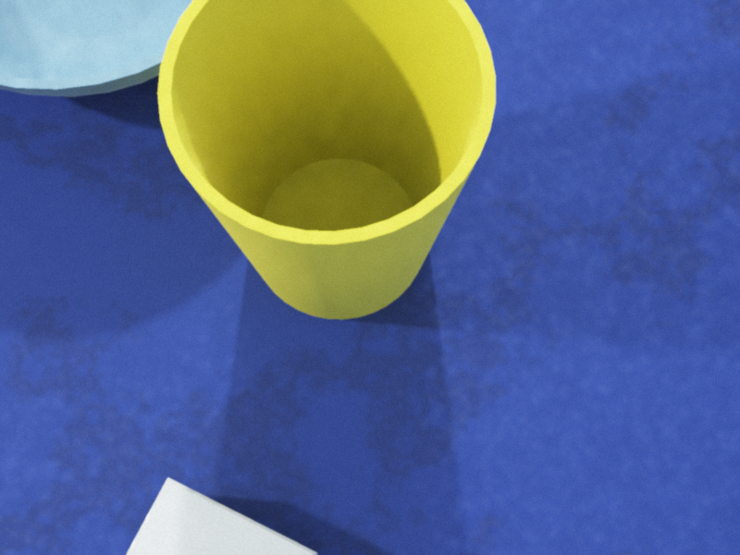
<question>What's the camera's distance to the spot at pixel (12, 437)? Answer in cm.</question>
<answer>In this image, the depth of the spot at pixel (12, 437) is roughly 35.8 centimeters.</answer>
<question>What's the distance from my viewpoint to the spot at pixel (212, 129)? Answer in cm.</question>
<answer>From the lens, the spot at pixel (212, 129) is about 31.5 centimeters away.</answer>
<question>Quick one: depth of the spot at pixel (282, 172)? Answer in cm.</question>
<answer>The distance between the lens and the spot at pixel (282, 172) is 37.5 centimeters.</answer>
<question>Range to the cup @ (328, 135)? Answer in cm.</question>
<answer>From the viewpoint of this photo, the cup @ (328, 135) is 36.8 centimeters away.</answer>
